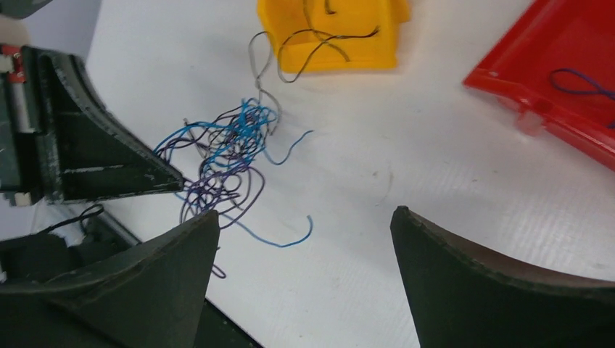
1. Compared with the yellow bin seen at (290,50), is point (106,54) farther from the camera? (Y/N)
Y
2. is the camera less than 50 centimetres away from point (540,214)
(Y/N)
Y
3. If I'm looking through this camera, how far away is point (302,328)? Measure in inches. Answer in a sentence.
Point (302,328) is at a depth of 13.2 inches.
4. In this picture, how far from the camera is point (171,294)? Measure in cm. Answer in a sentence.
Point (171,294) sits 9.7 centimetres from the camera.
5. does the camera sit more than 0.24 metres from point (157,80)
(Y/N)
Y
